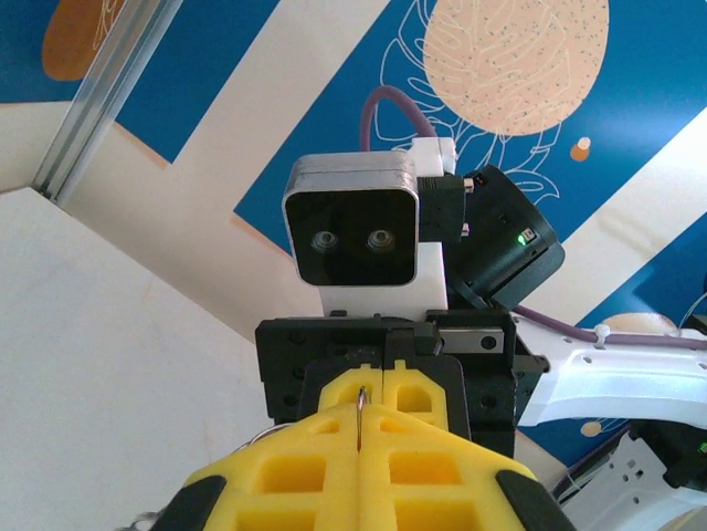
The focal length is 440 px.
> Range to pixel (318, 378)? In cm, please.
14.1 cm.
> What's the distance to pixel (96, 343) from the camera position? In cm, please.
47.9 cm.
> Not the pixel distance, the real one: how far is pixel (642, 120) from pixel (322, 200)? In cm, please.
64.4 cm.
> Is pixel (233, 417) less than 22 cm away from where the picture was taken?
No.
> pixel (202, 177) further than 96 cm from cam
No.
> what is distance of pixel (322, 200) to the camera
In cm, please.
13.6 cm.
